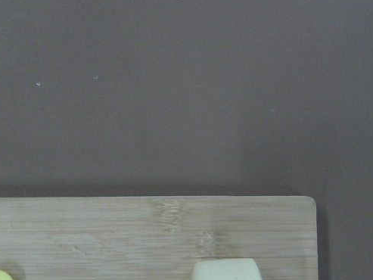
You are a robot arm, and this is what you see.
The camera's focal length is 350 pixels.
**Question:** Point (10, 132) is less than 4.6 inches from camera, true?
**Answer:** No.

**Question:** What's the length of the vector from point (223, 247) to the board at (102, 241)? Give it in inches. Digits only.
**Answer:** 2.7

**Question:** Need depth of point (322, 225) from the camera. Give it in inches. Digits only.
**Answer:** 8.5

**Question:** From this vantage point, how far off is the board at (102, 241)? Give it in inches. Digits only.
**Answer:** 7.9

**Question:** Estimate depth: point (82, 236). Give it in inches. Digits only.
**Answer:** 7.9

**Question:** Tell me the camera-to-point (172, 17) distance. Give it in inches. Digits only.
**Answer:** 9.1

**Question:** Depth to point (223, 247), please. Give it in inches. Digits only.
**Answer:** 7.8

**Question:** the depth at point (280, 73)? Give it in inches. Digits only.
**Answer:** 8.9

